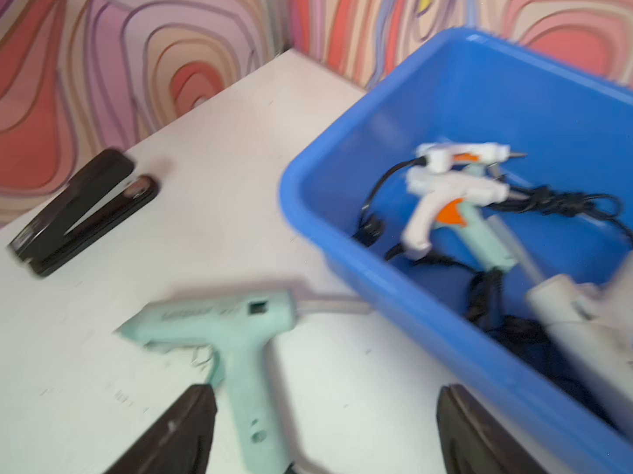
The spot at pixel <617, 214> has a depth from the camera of 32.0cm.
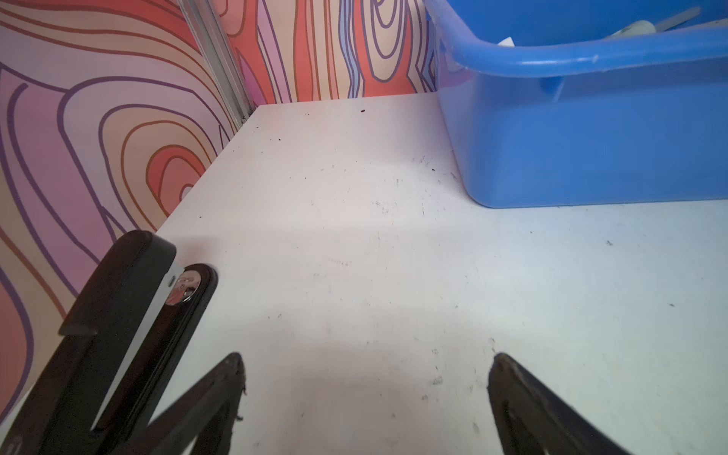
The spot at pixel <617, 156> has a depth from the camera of 17.5cm.
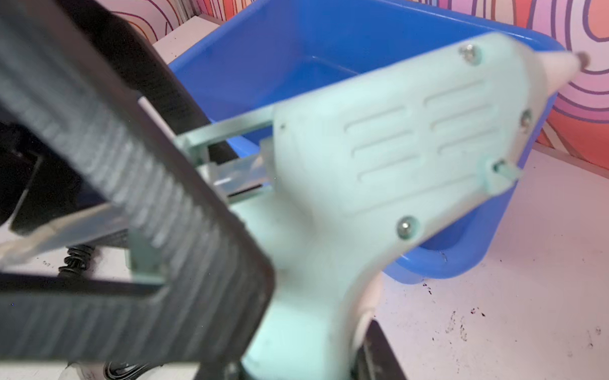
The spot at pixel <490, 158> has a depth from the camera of 8.4cm.
